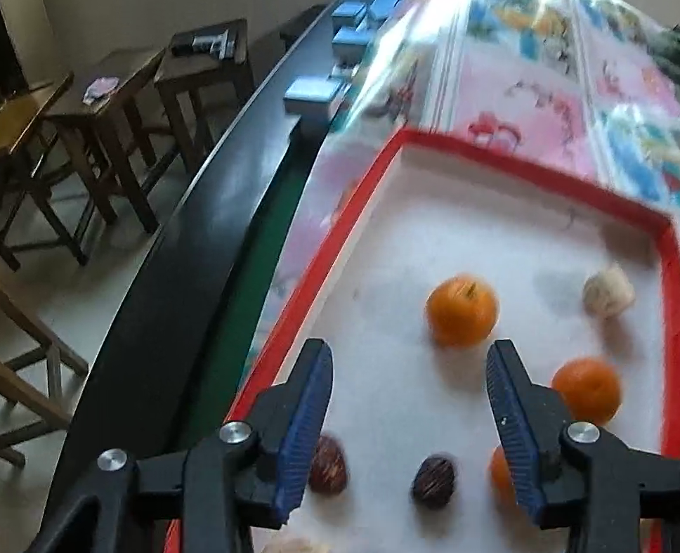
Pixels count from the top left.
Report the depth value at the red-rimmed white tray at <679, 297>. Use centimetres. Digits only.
20
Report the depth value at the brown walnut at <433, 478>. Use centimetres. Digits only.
17
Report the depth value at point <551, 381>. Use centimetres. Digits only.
20
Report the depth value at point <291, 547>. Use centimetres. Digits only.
15
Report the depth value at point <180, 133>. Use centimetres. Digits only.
121
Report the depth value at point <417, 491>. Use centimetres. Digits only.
17
